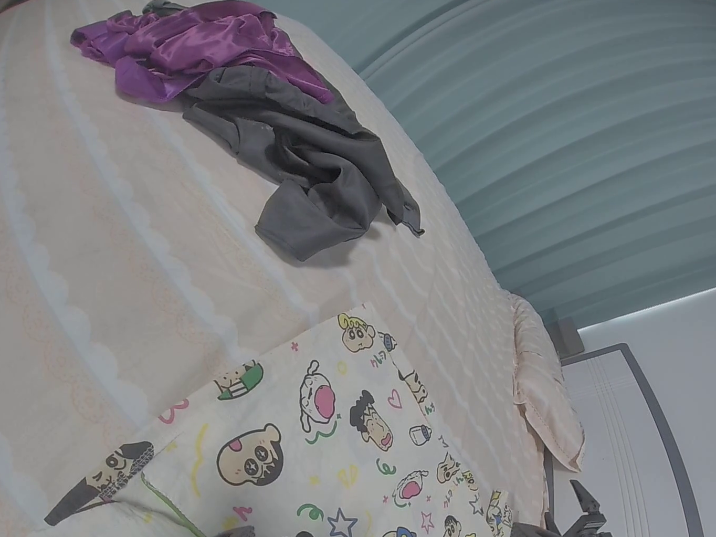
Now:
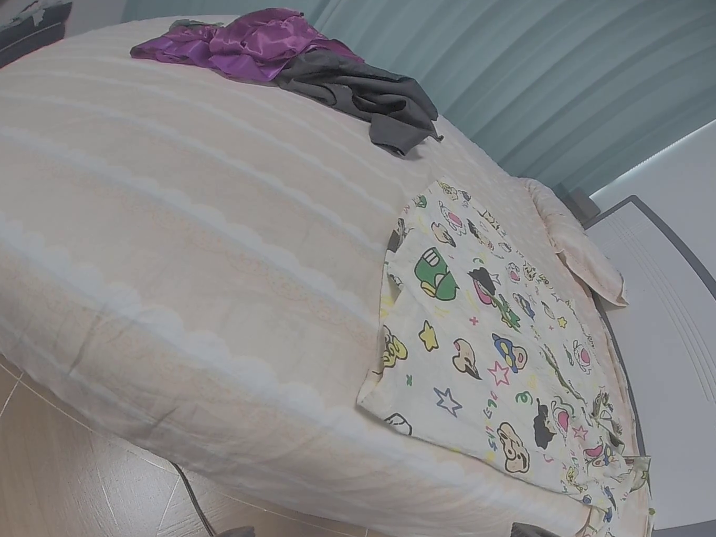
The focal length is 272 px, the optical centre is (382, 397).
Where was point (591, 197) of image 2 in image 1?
[579, 331]
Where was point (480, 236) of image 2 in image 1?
[372, 427]
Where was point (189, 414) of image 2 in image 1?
out of view
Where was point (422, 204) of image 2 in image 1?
[245, 387]
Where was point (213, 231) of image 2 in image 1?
out of view
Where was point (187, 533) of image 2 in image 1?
out of view
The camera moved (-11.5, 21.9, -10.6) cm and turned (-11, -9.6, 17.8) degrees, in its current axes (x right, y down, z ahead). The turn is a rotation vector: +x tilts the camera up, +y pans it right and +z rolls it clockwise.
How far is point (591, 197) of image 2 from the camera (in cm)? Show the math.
Same point in image 1: (579, 331)
Lens distortion: too large to triangulate
Depth by eye: about 109.9 cm
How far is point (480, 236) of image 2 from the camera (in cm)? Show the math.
Same point in image 1: (372, 427)
Lens distortion: too large to triangulate
Depth by eye: about 36.0 cm
